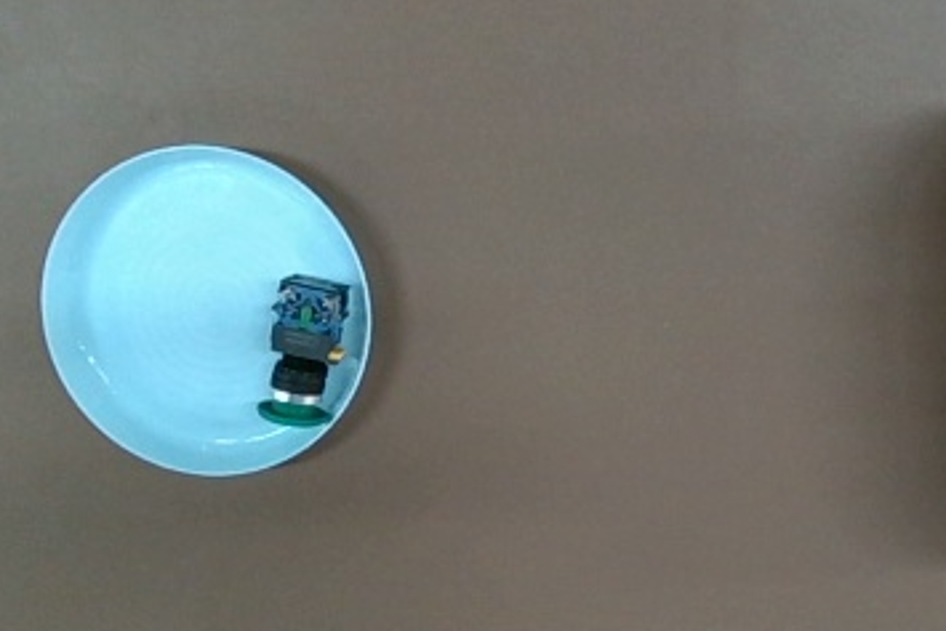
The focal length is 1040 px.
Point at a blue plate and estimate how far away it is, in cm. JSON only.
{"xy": [171, 256], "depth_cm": 58.0}
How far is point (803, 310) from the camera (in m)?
0.57
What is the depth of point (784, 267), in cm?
56.3
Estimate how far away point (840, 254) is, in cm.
56.0
